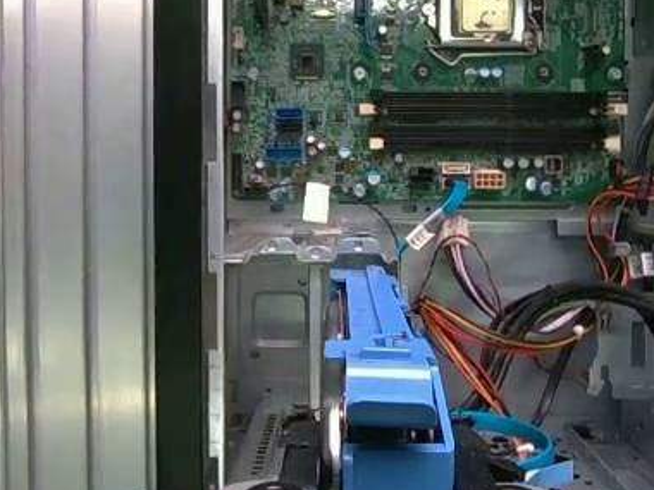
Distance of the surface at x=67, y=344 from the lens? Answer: Close to 17.7 in.
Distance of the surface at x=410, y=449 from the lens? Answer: Close to 5.1 in.
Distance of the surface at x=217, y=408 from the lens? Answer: Close to 11.1 in.
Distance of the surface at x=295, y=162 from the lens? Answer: Close to 16.4 in.
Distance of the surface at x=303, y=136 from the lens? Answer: Close to 16.4 in.
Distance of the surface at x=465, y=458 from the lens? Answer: Close to 5.3 in.
